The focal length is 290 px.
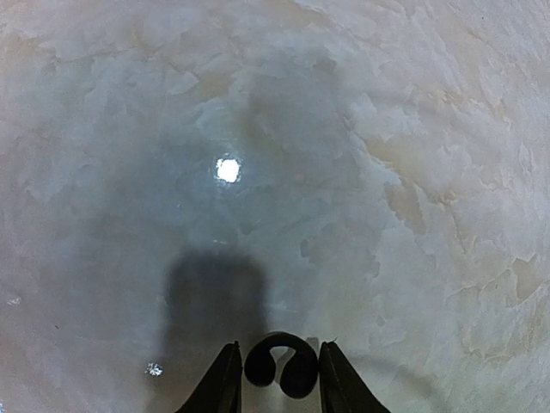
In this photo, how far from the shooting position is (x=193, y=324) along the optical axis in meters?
0.100

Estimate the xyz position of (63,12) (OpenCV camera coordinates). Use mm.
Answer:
(-111, -100, 101)

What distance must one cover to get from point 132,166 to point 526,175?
222 mm

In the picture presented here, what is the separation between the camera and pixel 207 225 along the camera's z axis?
0.105 meters

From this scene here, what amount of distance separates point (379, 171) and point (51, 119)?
14.5 cm

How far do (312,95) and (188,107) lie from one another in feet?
0.169

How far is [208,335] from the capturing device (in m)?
0.100

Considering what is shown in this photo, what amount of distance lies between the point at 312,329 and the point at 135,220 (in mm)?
79

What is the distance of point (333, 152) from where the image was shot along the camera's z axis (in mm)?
117

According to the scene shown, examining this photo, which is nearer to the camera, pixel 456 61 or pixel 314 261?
pixel 314 261

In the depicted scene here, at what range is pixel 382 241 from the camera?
117 mm

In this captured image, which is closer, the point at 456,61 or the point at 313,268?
the point at 313,268

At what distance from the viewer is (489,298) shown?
0.126 metres

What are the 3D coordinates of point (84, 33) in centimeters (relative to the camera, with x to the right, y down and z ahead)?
(-9.1, -8.2, 10.2)

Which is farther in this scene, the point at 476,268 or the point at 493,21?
the point at 493,21

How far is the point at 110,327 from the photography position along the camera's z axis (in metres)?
0.094

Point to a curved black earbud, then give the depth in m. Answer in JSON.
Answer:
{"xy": [297, 376], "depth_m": 0.092}

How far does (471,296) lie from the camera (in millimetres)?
124
